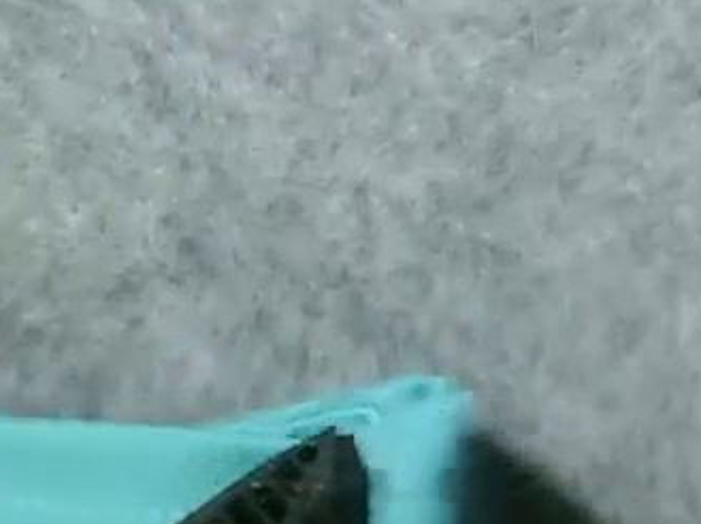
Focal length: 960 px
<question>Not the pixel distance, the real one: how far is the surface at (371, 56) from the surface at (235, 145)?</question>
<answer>2.3 cm</answer>
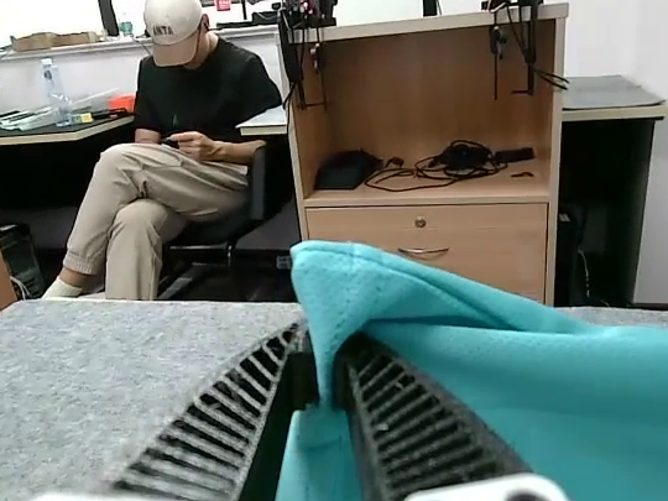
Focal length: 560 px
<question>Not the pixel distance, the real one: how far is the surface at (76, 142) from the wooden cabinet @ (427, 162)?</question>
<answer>140.8 cm</answer>
